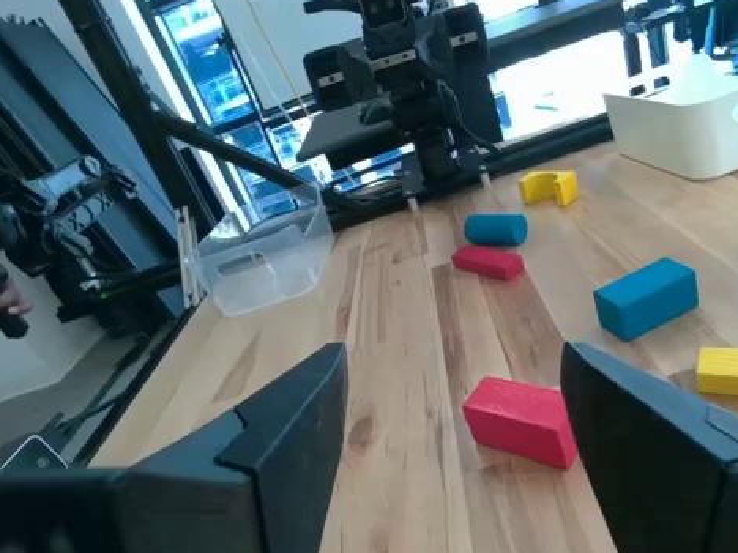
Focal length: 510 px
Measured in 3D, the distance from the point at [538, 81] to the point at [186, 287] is 150.5 centimetres.
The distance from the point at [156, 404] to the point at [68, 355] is 319.8 centimetres.
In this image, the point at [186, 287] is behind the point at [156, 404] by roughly 22.0 centimetres.
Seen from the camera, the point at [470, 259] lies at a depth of 49.3 centimetres.
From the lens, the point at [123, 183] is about 103.6 centimetres away.
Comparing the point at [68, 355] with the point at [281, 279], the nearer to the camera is the point at [281, 279].
